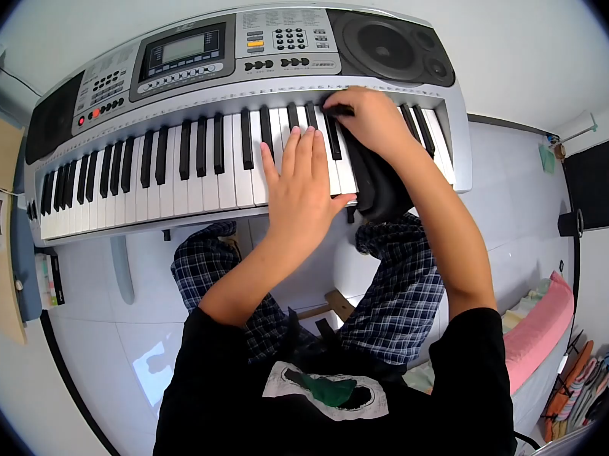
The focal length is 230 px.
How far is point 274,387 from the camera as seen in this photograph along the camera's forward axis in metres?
0.236

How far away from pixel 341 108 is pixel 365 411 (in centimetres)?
38.0

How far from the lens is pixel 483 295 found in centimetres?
22.3

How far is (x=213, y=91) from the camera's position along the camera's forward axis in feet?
0.870

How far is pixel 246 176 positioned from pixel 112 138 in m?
0.266

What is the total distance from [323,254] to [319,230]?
0.683 m

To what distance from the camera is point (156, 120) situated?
282mm

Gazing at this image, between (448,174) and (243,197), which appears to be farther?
(448,174)

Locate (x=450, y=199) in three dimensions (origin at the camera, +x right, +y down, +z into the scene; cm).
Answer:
(17.5, -3.2, 24.0)

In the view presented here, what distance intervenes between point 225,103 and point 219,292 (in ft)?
0.925

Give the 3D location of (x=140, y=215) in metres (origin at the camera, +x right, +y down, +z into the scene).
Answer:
(-0.239, -0.017, 0.280)

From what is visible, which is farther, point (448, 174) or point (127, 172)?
point (448, 174)

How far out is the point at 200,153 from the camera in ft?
0.947

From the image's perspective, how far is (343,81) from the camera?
28.2 cm

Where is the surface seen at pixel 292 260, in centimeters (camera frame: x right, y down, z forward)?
(-1.4, 3.9, 27.5)

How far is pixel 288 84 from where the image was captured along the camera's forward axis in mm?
274

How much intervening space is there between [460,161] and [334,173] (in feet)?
0.772

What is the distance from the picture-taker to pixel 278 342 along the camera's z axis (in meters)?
0.461

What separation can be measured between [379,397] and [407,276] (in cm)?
29.4

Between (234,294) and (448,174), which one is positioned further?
(448,174)

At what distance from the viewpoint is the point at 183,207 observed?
0.941ft
